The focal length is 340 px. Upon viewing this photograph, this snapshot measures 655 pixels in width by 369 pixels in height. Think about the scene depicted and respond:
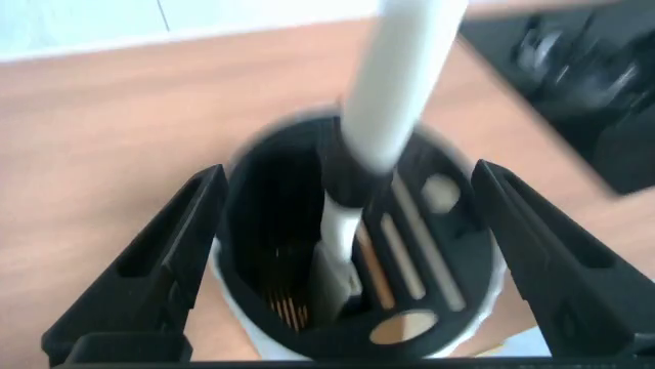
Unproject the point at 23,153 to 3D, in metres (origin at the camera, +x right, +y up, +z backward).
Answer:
(-0.370, 0.045, -0.393)

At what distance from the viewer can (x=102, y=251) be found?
0.335 metres

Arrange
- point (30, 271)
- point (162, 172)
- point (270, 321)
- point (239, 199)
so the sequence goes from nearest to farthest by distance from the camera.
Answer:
point (270, 321) → point (239, 199) → point (30, 271) → point (162, 172)

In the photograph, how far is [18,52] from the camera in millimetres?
498

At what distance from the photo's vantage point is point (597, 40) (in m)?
0.681

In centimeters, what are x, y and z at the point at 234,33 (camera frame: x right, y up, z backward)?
(-16.3, 27.6, -57.6)

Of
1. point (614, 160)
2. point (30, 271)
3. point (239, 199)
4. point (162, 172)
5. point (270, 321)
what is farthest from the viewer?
point (614, 160)

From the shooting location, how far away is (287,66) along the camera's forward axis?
535mm

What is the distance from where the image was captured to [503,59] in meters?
0.606

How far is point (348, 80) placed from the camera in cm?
53.2

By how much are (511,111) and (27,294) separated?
0.661m

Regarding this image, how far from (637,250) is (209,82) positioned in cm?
61.8

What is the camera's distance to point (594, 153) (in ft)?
1.621

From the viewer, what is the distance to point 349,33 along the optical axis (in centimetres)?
61.1

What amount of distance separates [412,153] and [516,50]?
1.949ft

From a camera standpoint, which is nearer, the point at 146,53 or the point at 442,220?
the point at 442,220

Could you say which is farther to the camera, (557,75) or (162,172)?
(557,75)

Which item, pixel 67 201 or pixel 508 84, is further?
pixel 508 84

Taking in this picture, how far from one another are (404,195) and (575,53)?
27.49 inches

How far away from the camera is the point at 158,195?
0.377 metres

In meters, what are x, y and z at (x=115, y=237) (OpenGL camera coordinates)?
(-0.225, -0.049, -0.345)

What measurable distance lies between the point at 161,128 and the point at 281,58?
8.93 inches

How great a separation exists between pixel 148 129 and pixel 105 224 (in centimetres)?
14.2
